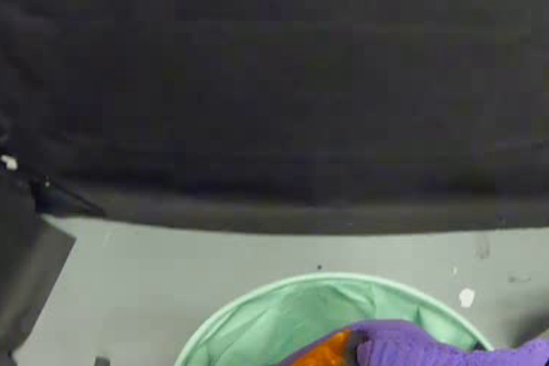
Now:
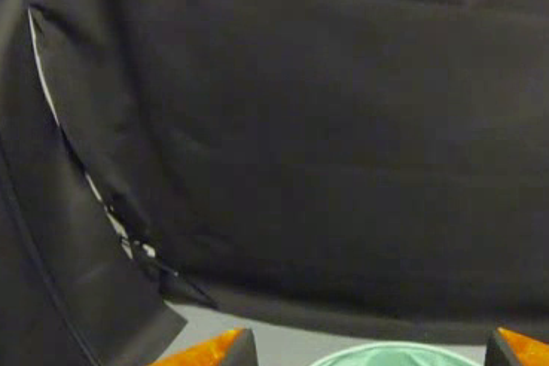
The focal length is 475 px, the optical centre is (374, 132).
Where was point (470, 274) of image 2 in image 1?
[396, 152]
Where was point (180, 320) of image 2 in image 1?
[67, 238]
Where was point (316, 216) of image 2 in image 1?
[196, 95]
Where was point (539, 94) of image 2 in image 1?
out of view
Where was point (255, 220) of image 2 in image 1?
[123, 109]
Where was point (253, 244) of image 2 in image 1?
[127, 138]
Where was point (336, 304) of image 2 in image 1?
[240, 198]
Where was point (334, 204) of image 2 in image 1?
[217, 77]
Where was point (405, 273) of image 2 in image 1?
[317, 155]
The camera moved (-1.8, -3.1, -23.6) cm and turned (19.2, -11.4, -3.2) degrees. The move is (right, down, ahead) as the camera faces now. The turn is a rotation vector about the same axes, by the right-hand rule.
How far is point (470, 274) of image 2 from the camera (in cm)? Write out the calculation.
Same point in image 1: (396, 152)
Lens distortion: too large to triangulate
Depth by eye ≈ 110.8 cm
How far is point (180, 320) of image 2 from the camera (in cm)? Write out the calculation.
Same point in image 1: (67, 238)
Lens distortion: too large to triangulate
Depth by eye ≈ 115.2 cm
